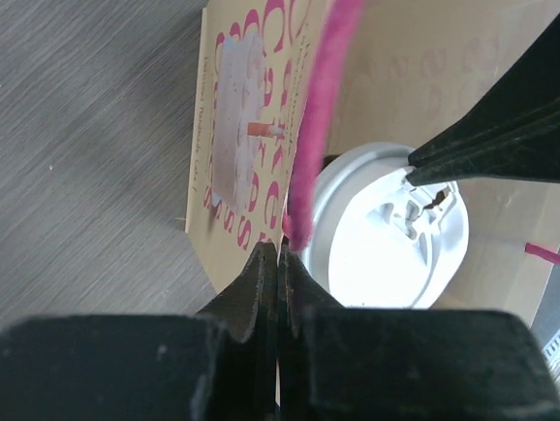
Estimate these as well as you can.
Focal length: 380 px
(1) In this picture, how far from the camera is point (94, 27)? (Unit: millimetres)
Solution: approx. 312 millimetres
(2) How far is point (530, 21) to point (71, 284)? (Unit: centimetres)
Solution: approx. 39.2 centimetres
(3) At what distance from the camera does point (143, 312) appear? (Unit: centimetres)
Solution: approx. 37.9 centimetres
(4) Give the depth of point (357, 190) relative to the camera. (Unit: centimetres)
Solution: approx. 14.6 centimetres
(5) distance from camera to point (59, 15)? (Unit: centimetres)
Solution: approx. 30.2 centimetres
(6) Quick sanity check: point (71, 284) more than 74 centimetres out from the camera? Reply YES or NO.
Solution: NO
